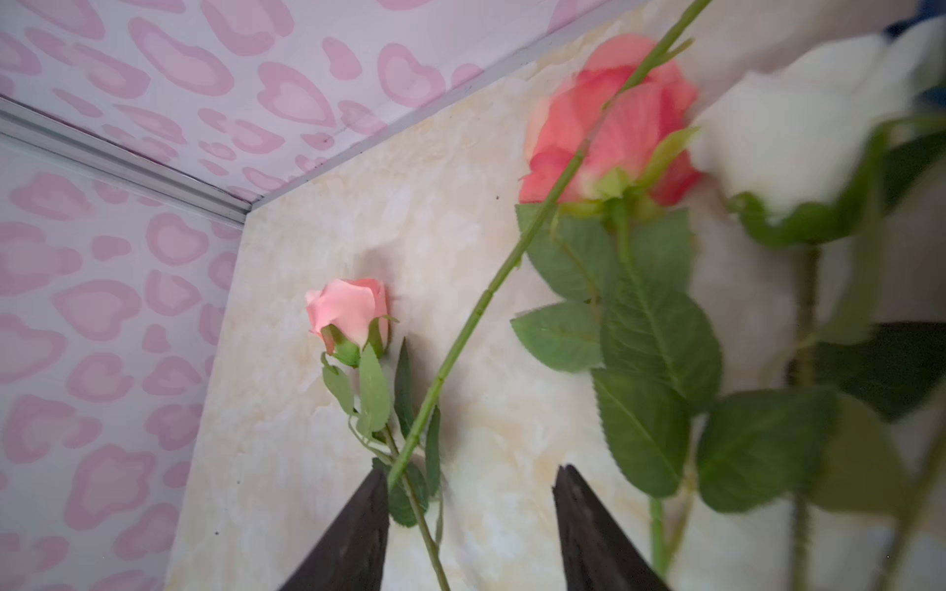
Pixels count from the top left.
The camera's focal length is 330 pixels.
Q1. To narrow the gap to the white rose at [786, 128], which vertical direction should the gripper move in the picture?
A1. up

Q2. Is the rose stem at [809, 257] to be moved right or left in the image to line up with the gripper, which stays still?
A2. left

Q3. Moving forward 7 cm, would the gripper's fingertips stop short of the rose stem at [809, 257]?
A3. no

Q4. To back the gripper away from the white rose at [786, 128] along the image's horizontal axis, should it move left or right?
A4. left

